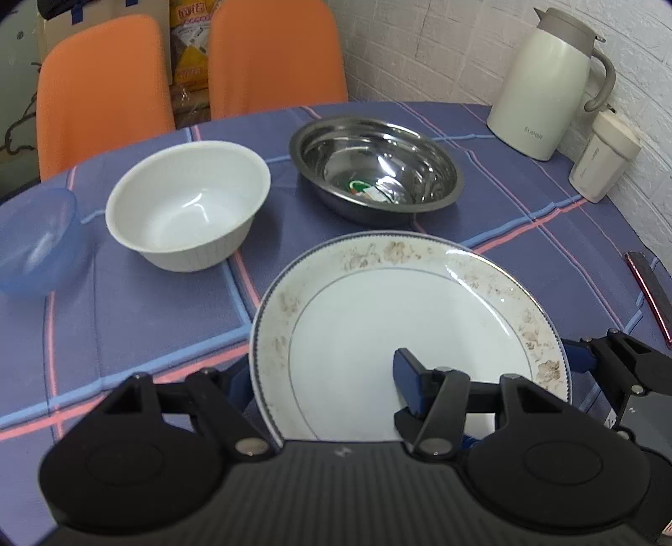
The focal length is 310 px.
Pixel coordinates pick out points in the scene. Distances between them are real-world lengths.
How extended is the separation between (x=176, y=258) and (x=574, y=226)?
417 mm

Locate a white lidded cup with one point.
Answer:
[605, 159]

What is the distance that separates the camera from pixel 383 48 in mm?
728

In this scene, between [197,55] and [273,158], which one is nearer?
[273,158]

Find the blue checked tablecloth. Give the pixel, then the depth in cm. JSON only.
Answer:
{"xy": [139, 318], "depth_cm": 16.5}

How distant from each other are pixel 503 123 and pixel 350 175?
31.4 centimetres

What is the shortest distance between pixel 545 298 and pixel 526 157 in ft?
0.95

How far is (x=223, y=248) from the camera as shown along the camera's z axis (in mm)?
176

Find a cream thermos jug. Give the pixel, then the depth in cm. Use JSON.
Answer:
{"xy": [550, 84], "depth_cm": 31.4}

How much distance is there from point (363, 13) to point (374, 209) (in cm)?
94.4

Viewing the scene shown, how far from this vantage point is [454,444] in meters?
0.06

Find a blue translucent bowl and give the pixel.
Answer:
(38,239)

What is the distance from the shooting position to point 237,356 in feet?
0.54

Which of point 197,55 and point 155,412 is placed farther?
point 197,55

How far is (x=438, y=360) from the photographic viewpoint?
0.536 feet

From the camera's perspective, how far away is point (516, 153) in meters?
0.40

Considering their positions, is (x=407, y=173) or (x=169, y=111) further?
(x=169, y=111)

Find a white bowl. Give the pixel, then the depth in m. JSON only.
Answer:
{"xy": [189, 201], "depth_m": 0.218}

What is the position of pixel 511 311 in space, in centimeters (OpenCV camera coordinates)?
(10.3, 2.0, 17.5)

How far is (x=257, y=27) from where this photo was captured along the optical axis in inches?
21.69

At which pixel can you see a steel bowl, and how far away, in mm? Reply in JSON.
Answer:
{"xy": [378, 167], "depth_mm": 271}

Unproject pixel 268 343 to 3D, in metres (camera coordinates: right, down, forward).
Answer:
(-0.035, 0.029, 0.137)

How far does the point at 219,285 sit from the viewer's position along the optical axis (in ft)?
0.63
